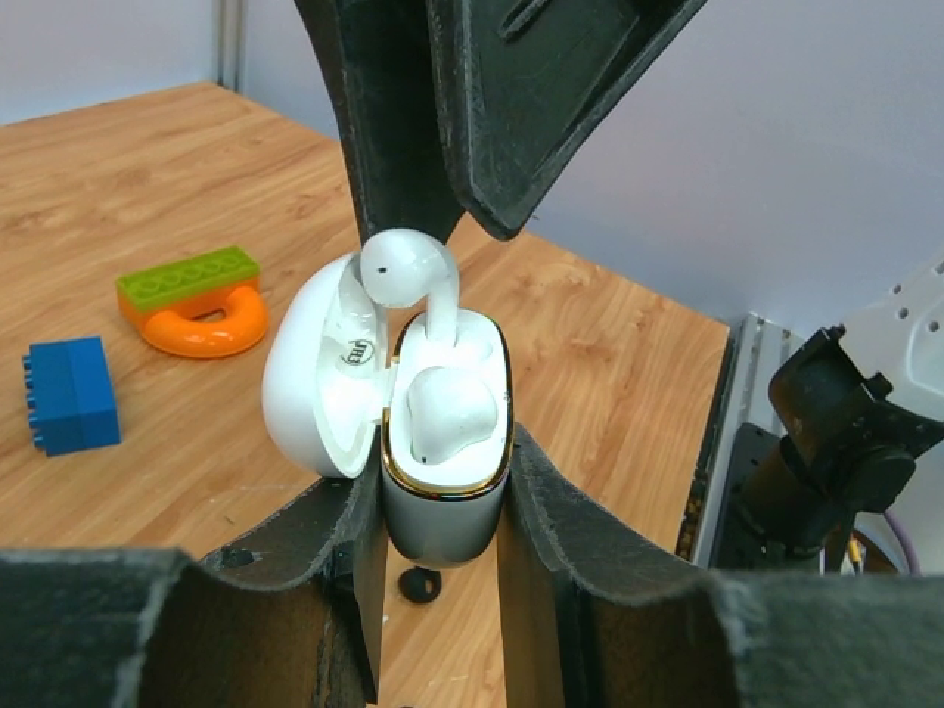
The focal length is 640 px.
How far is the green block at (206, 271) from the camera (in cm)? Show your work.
Physical span ≈ 9.4 cm
Edge pixels: (126, 296), (252, 258)
Span in pixels = √((252 − 126)² + (296 − 258)²) = 132 px
Depth = focal length × physical span / span in pixels = 640 × 9.4 / 132 = 45.6 cm
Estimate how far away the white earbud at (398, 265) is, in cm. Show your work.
Physical span ≈ 2.0 cm
Edge pixels: (366, 243), (457, 306)
Span in pixels = √((457 − 366)² + (306 − 243)²) = 111 px
Depth = focal length × physical span / span in pixels = 640 × 2.0 / 111 = 11.5 cm
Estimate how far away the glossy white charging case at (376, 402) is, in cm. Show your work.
Physical span ≈ 4.3 cm
Edge pixels: (271, 350), (508, 468)
Span in pixels = √((508 − 271)² + (468 − 350)²) = 265 px
Depth = focal length × physical span / span in pixels = 640 × 4.3 / 265 = 10.4 cm
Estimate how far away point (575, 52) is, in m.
0.123
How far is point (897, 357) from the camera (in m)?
0.347
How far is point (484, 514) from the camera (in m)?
0.093
